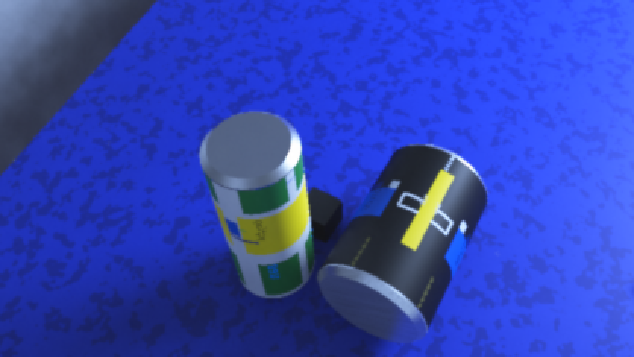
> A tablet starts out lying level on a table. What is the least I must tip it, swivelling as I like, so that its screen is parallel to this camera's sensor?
36°
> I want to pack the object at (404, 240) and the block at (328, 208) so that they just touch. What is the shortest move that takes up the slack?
0.021 m
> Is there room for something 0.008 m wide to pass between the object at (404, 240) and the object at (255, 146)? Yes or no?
Yes
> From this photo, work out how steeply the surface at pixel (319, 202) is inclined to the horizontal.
0°
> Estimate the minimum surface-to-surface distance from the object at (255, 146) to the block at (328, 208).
0.005 m
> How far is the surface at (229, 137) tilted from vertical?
90°
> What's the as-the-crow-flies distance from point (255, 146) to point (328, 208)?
0.119 m
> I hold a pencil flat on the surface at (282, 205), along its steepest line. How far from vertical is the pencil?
0°
